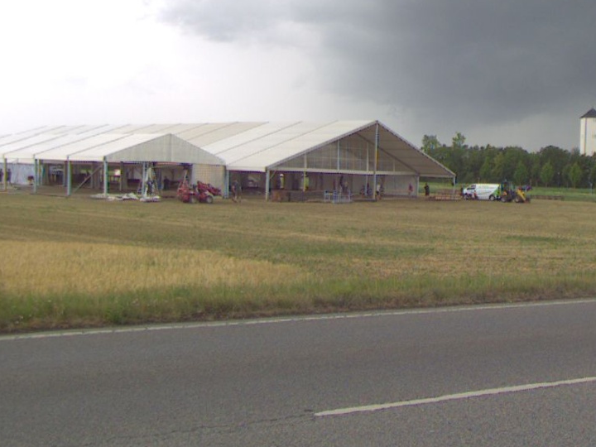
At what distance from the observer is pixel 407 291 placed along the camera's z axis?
1121 cm

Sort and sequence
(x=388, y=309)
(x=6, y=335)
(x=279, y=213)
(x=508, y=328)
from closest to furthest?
(x=6, y=335) → (x=508, y=328) → (x=388, y=309) → (x=279, y=213)

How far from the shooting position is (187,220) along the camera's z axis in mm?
37880

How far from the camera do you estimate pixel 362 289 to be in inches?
433

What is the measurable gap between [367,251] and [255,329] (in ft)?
50.8

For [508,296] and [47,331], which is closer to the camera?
[47,331]

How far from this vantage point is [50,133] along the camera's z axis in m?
76.7

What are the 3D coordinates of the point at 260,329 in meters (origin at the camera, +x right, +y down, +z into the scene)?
(-0.37, 1.05, 8.60)

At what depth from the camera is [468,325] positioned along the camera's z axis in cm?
886

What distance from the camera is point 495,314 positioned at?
9.84 m

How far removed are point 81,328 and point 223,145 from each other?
7116 centimetres

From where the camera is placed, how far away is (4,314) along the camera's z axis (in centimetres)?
890

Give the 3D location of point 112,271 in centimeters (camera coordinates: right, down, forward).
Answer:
(-313, 78, 1429)

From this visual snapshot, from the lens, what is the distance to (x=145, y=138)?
219ft

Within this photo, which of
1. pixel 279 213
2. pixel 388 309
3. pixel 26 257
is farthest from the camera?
pixel 279 213

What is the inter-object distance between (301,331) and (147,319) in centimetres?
177

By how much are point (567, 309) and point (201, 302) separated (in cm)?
461

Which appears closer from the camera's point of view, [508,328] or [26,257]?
[508,328]

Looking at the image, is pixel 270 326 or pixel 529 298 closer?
pixel 270 326

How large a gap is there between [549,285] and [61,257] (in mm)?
9166

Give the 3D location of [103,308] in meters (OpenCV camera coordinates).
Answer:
(-2.17, 0.91, 9.41)

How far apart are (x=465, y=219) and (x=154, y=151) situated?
31.3 meters

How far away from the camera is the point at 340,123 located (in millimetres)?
78337
